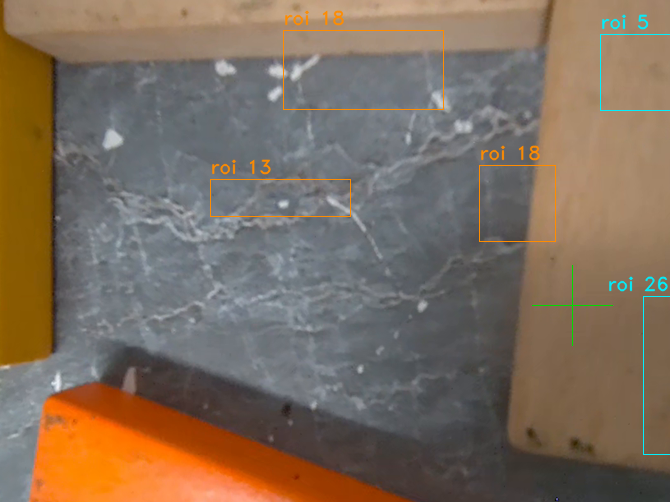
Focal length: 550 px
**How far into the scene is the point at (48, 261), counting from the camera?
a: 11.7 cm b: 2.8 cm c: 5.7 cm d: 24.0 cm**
a

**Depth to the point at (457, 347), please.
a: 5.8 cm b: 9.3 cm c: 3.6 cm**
b

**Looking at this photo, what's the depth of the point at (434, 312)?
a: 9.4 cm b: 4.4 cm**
a

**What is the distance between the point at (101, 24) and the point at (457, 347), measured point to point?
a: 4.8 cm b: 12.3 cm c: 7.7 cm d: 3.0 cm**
c

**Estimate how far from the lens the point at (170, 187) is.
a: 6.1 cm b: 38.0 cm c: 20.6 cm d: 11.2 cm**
d

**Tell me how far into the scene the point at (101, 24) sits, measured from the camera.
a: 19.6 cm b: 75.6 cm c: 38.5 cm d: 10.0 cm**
d

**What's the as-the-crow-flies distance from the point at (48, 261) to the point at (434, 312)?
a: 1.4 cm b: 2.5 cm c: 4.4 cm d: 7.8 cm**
d

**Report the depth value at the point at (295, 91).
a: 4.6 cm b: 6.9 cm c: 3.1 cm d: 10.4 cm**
d

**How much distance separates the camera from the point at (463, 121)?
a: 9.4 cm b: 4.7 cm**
a

